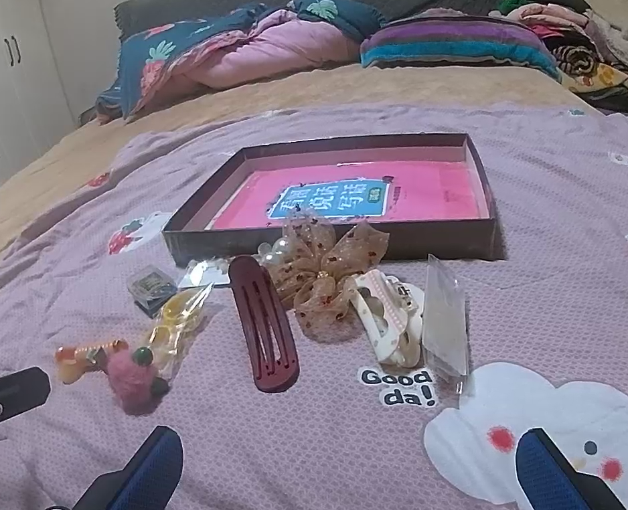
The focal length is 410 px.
quick check: the point at (482, 472) or the point at (124, 385) closer to cam?
the point at (482, 472)
Say the depth of the point at (436, 88).
90.8 cm
Distance of the point at (203, 369) from the lens?
27.1 cm
Please report how much more distance separates the camera from the point at (152, 411) than from the point at (115, 482).
17.0 cm
What's the as-the-crow-flies distance from the point at (436, 88) to the point at (203, 369)?
88.1 cm
From this vantage point, how far off is the point at (40, 319)?
37.7 cm
In three-dimensional space, how far apart are the point at (124, 385) and the point at (40, 319)?
22.3 cm
